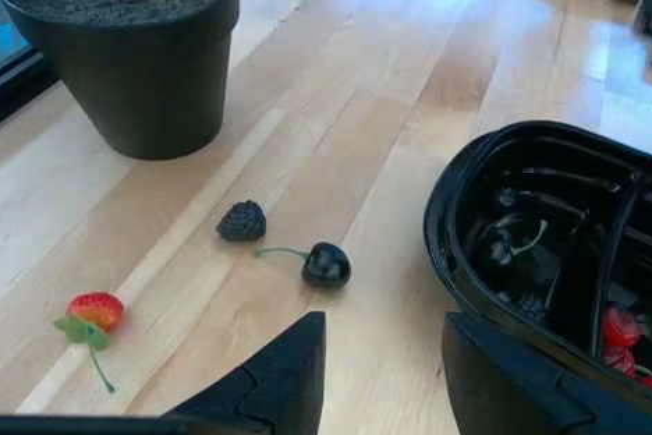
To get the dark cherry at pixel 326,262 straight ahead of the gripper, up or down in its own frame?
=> down
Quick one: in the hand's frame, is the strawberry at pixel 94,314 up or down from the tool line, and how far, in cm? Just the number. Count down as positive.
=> 4.0
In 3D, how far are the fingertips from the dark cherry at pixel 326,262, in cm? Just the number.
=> 12.6
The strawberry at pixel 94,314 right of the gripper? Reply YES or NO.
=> NO
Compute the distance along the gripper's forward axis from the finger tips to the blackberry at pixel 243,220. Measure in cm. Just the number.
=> 14.3
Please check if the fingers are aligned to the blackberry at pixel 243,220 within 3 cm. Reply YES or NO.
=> NO
